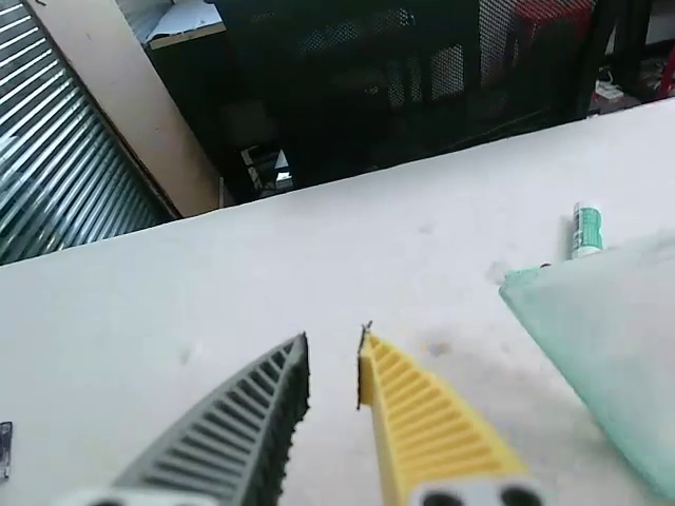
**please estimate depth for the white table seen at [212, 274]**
17.1 in

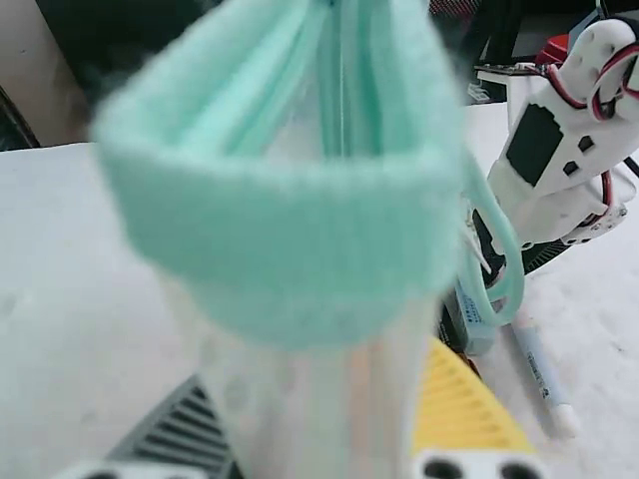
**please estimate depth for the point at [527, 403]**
9.5 in

